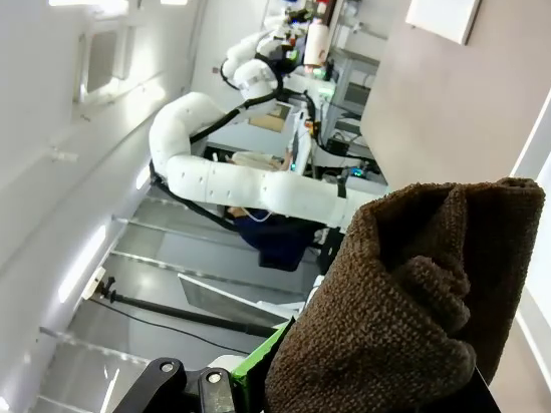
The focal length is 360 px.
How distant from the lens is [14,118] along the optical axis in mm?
1733

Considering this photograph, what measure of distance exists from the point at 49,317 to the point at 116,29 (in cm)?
252.4

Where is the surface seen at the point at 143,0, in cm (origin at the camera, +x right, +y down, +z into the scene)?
(-127.8, -200.3, 300.6)

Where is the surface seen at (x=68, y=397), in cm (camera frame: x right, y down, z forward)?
(-173.1, 156.3, 241.4)

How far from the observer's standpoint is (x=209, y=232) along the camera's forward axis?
4.586m

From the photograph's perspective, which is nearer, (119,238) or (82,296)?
(82,296)

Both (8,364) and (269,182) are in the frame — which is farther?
(8,364)

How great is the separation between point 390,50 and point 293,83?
1.409 m

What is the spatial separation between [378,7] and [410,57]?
3.868 m

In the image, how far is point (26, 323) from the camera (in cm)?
225.4

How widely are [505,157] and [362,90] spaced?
86.58 inches

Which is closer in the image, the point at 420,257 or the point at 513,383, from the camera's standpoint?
the point at 420,257

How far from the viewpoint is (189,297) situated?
108.2cm

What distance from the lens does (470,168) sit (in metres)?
0.465

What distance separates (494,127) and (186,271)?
382.4 cm

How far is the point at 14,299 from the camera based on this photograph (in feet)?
6.788

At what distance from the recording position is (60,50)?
2.002 m

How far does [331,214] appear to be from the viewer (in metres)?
0.946

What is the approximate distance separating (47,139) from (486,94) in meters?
2.571

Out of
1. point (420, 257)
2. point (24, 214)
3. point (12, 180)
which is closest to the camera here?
point (420, 257)

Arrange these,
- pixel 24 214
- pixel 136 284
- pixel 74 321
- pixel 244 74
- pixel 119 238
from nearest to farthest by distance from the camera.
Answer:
pixel 244 74 → pixel 24 214 → pixel 74 321 → pixel 136 284 → pixel 119 238

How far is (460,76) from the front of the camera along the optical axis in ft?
1.742

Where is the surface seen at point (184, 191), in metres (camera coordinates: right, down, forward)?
(-0.234, -0.038, 0.924)
